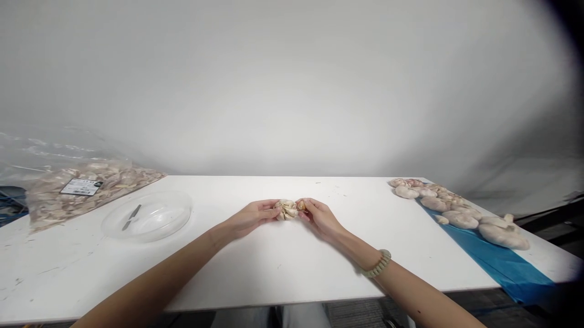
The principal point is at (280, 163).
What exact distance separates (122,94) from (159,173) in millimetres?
468

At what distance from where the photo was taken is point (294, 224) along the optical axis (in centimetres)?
34.6

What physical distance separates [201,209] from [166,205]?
0.329 ft

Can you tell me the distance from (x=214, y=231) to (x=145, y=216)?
9.02 inches

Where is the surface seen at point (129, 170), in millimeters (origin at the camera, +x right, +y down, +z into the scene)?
(-438, 27, 418)

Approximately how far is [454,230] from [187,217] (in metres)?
0.66

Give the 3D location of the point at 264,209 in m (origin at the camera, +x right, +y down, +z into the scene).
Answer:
(-0.038, 0.140, 0.333)

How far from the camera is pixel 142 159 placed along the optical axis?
563 millimetres

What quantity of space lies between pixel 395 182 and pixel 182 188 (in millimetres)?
729

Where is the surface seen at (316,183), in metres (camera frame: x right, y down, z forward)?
(0.129, 0.094, 0.514)

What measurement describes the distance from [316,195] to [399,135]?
0.93 meters

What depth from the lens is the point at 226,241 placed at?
25.5 cm

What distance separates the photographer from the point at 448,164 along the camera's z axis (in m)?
1.11

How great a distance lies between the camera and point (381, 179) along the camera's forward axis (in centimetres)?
57.9

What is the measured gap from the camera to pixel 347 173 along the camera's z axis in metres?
0.82

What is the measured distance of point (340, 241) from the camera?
26.4 centimetres

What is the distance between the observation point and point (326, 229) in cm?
27.8

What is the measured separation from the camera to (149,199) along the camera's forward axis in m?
0.40
